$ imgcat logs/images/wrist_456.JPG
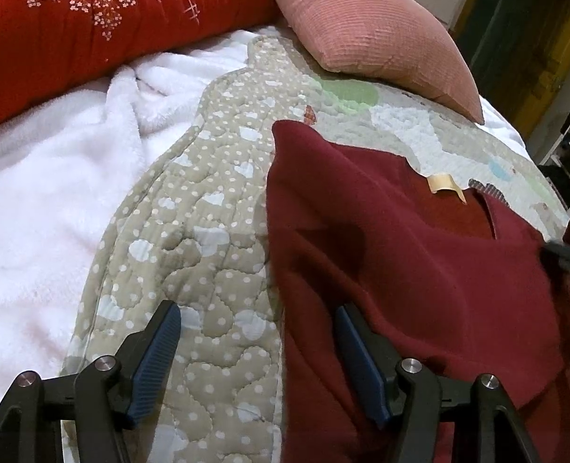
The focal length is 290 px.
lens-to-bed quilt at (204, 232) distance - 0.139 m.
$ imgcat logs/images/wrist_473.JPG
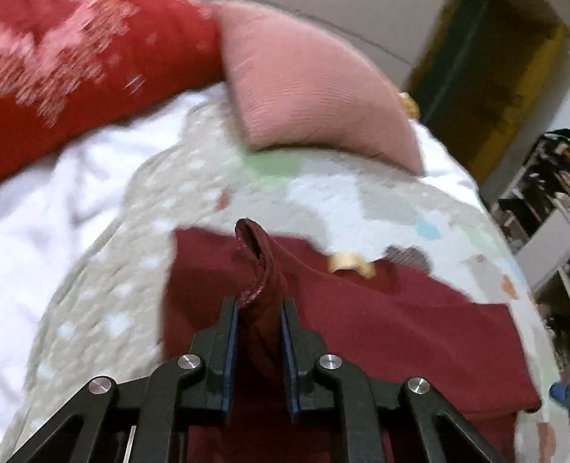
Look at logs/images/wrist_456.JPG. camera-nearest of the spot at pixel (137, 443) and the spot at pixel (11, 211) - The spot at pixel (137, 443).
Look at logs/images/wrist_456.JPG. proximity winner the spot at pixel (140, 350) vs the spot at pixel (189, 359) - The spot at pixel (140, 350).
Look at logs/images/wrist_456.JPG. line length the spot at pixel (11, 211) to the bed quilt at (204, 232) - 0.122 m.
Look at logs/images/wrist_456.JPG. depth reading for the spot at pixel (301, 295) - 0.122 m.
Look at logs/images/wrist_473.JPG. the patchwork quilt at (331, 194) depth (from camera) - 0.360 m.
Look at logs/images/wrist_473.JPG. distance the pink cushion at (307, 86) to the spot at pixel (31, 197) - 0.343 m.
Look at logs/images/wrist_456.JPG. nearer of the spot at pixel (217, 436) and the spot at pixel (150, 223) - The spot at pixel (217, 436).
